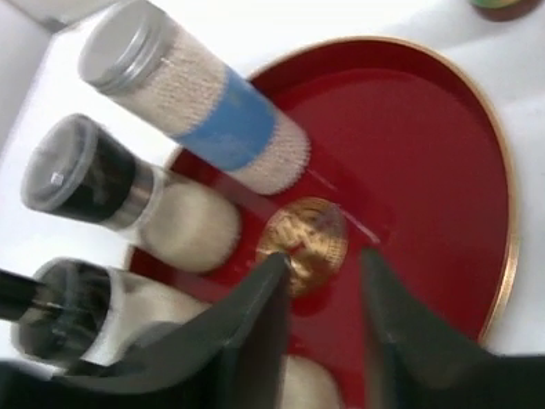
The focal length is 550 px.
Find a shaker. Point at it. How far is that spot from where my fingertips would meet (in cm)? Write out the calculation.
Where the fingertips would meet: pixel (323, 263), depth ≈ 14.9 cm
Shaker: pixel (83, 177), depth ≈ 30.0 cm
Ahead = object depth - fingertip depth = 30.0 - 14.9 = 15.1 cm
Right of the fingertips ≈ -13.8 cm
Down from the fingertips ≈ -2.8 cm
Distance = √(ahead² + right² + down²) = √(15.1² + (-13.8)² + (-2.8)²) = 20.6 cm
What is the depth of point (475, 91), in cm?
30.9
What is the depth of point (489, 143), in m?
0.317
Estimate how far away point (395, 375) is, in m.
0.069
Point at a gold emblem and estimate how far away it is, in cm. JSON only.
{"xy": [306, 230], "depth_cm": 36.5}
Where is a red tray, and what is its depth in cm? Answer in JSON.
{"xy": [396, 115], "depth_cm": 36.6}
